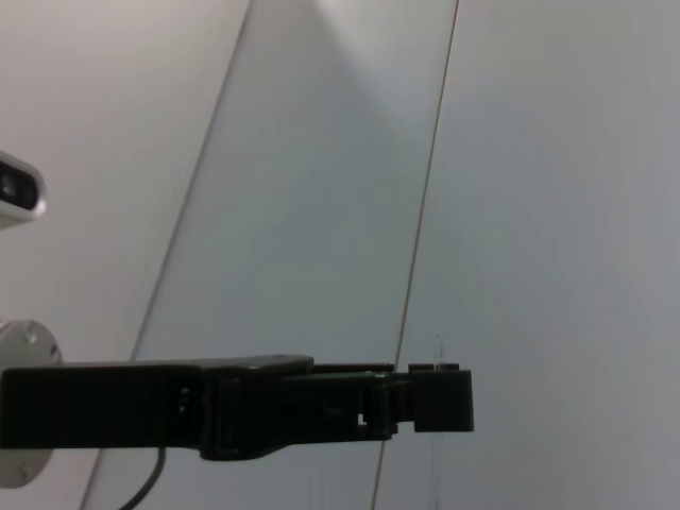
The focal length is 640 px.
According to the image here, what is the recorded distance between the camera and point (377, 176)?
0.741 m

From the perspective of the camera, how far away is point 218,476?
0.691 m

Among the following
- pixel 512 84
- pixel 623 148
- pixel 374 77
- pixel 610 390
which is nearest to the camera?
pixel 610 390

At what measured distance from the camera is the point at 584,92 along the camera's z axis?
25.39 inches

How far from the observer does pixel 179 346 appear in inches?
31.40

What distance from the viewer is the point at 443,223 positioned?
2.192 ft

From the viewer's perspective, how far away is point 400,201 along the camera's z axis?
0.709 meters

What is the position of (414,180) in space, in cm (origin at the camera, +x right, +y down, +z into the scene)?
(7.5, -8.4, 71.0)

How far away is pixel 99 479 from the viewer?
30.85 inches

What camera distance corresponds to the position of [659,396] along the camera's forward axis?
1.640 ft

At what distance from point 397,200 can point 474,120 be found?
0.119 metres

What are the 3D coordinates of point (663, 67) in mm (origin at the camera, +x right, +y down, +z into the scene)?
(298, -178, 612)

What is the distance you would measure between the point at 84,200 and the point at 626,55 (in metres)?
0.624

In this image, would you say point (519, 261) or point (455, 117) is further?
point (455, 117)

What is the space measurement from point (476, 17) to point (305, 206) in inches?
11.80

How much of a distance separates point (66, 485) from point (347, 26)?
679 mm

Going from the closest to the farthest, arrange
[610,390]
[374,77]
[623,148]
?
[610,390] < [623,148] < [374,77]

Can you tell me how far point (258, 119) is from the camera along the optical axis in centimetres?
89.4

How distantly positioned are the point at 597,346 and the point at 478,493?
0.515 feet

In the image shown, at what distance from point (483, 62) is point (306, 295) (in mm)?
330

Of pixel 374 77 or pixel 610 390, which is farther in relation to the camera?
pixel 374 77

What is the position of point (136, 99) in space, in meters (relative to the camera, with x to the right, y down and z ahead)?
(-0.273, -0.204, 0.840)

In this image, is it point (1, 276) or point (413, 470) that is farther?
point (1, 276)
